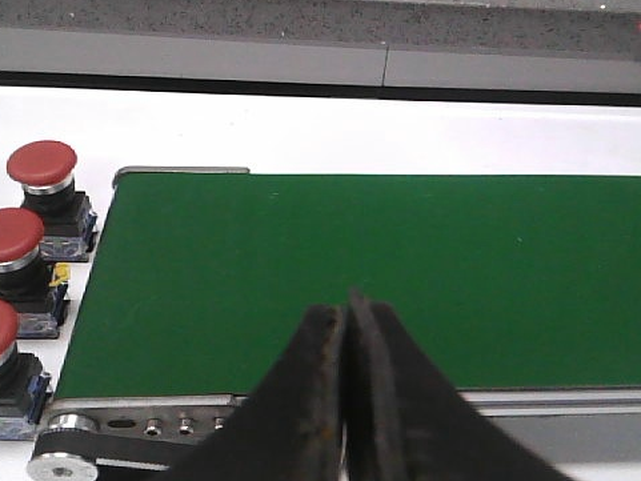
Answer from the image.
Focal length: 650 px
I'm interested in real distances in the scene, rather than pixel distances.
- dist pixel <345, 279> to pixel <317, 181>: 77mm.
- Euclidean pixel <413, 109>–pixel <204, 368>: 347mm.
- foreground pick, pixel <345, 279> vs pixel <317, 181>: Pixel <345, 279>.
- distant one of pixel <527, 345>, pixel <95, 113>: Pixel <95, 113>.
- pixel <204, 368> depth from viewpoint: 301mm.
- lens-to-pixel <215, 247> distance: 353mm.
